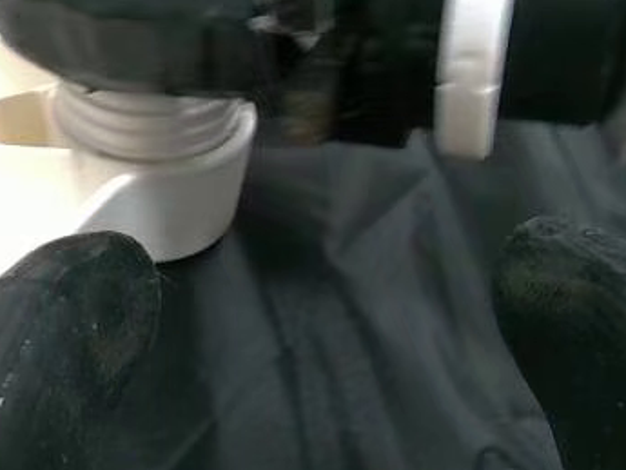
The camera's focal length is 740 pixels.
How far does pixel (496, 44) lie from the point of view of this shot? 12.7 cm
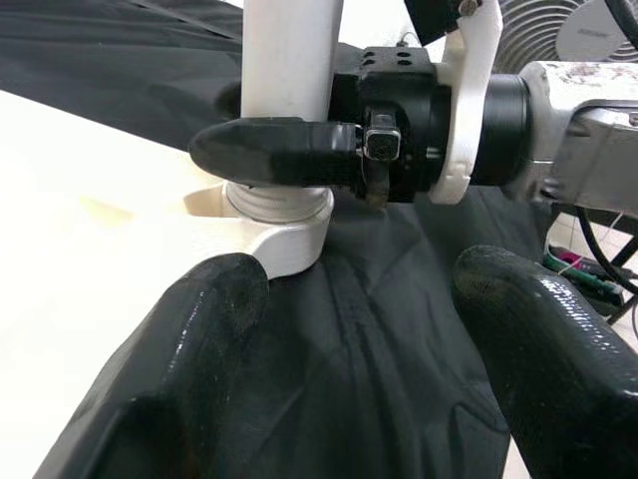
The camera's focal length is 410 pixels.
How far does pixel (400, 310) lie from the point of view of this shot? 20.5 cm
